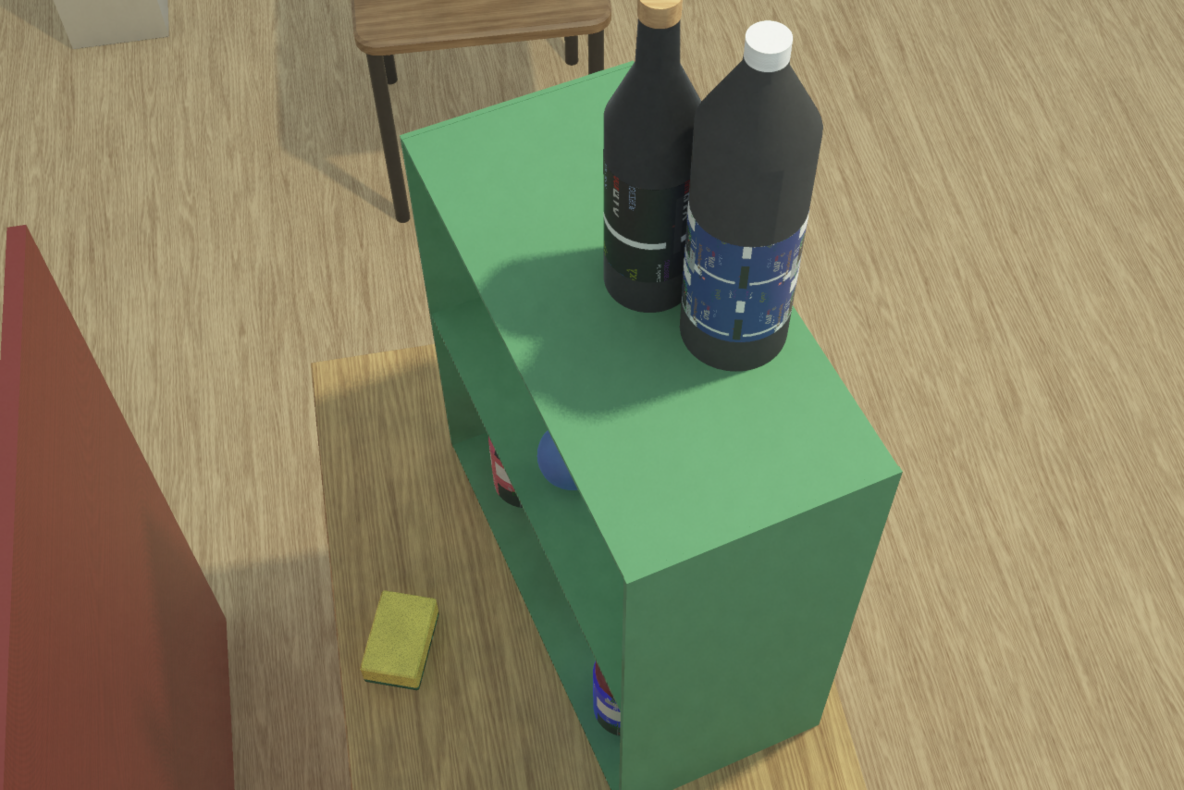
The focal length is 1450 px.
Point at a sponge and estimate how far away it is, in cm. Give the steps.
Location: (400, 640)
Edge pixels: (387, 685), (411, 594)
Apparent span = sqrt((411 - 387)^2 + (685 - 594)^2) = 94 px
Actual span: about 10.1 cm
Distance = focal length * actual span / apparent span = 1450 * 10.1 / 94 = 155.8 cm
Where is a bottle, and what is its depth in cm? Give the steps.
Location: (748, 205)
Edge pixels: (689, 185), (809, 206)
Apparent span = sqrt((809 - 689)^2 + (206 - 185)^2) = 122 px
Actual span: about 8.6 cm
Distance = focal length * actual span / apparent span = 1450 * 8.6 / 122 = 102.2 cm
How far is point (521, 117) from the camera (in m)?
1.32
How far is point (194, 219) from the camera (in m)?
2.82
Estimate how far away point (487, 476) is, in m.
1.71
